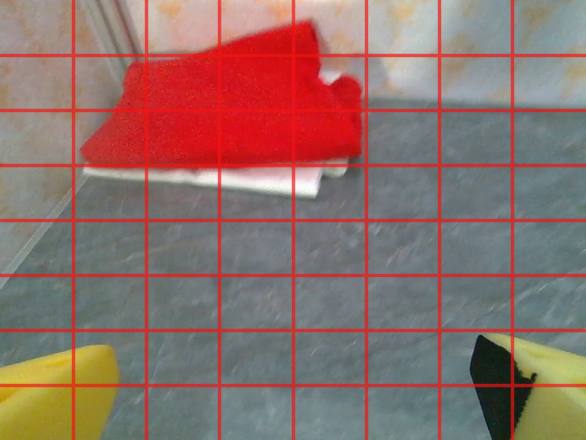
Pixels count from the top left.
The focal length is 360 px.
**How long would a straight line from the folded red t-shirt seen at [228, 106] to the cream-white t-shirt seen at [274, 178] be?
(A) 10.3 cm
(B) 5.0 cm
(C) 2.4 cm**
A

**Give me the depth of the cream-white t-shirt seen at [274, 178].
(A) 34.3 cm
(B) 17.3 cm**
A

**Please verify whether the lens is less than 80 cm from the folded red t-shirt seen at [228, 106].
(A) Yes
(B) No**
A

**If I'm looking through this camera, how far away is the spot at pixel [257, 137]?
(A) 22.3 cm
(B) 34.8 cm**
B

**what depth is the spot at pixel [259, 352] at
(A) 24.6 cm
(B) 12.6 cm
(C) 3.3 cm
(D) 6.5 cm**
A

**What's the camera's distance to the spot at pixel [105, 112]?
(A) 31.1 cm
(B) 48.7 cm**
B

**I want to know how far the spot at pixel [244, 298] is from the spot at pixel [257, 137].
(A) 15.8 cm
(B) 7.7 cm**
A

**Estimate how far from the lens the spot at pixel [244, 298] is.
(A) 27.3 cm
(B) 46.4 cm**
A

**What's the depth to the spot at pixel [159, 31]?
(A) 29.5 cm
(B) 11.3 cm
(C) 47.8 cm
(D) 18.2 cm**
C

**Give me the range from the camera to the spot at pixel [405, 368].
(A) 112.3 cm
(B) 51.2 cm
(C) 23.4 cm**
C

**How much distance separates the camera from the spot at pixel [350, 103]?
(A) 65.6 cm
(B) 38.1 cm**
B

